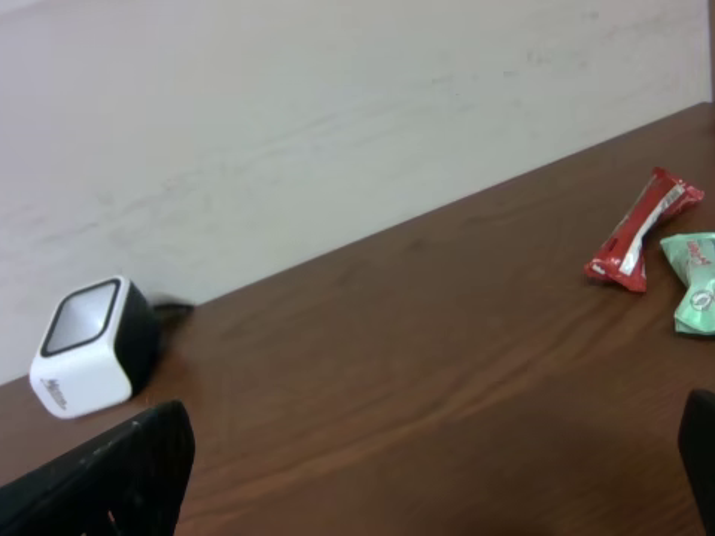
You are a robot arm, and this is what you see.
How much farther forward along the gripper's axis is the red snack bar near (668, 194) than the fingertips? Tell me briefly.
Approx. 33.9 cm.
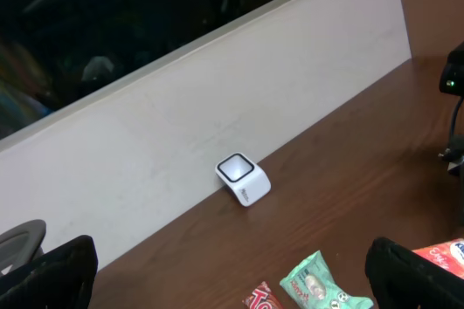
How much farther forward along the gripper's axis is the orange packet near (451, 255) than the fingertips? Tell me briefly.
Approx. 20.1 cm.
